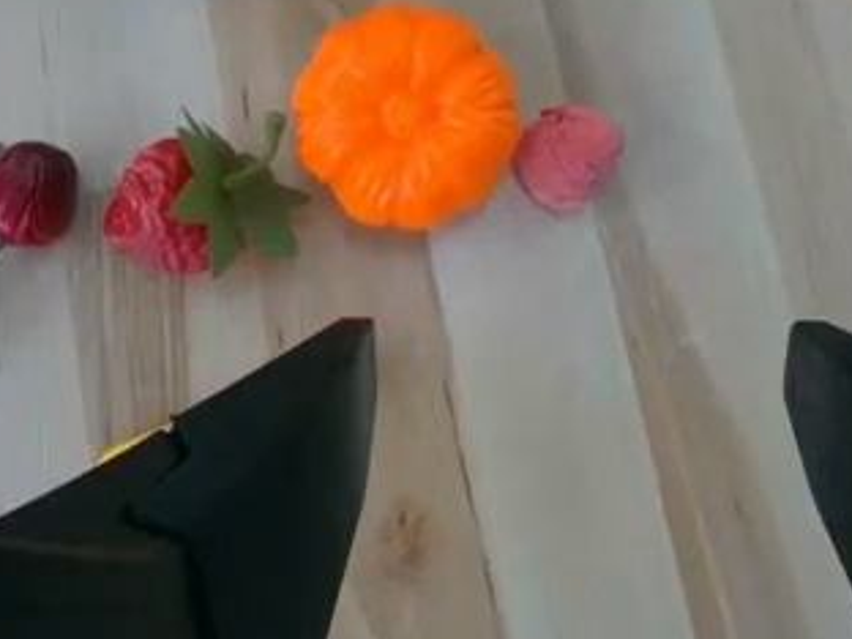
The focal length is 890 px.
I need the width of the orange pumpkin at x=408, y=121. Use millimetres. Format: JSON
=> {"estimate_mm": 52}
Please report the distance between the lens and the red strawberry at x=165, y=244. Use millimetres. Format: JSON
=> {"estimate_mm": 194}
